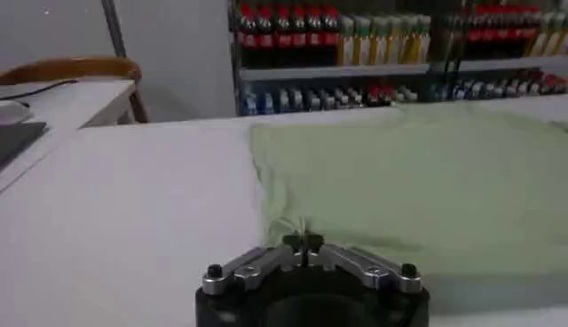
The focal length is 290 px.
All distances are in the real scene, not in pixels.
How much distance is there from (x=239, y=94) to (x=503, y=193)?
3.310 ft

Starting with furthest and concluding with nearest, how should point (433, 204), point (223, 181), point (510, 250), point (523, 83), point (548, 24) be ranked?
point (523, 83), point (548, 24), point (223, 181), point (433, 204), point (510, 250)

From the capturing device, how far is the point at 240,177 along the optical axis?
41.0cm

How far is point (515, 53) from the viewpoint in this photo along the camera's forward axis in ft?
4.80

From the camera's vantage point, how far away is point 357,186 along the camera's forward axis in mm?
386

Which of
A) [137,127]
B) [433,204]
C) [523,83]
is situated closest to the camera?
[433,204]

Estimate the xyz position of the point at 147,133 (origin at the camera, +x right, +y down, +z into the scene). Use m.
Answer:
(-0.253, -0.062, 0.539)

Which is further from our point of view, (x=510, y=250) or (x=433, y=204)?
(x=433, y=204)

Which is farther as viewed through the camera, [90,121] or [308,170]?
[90,121]

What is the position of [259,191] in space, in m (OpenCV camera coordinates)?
(-0.033, 0.031, 0.379)

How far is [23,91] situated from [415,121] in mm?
1029

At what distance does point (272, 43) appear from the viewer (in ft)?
4.02

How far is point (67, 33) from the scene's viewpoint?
1.57 m

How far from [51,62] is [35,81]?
0.364ft

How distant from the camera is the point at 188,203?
14.10 inches

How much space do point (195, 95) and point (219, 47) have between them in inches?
13.07

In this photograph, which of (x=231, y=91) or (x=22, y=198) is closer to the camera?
(x=22, y=198)

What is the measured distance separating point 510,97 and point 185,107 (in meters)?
1.86

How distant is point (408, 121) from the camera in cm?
58.3

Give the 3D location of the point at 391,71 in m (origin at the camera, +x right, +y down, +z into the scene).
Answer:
(0.494, -0.441, 1.347)

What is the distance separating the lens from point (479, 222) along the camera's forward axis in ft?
1.05

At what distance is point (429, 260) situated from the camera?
10.90 inches

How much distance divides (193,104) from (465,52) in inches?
60.55
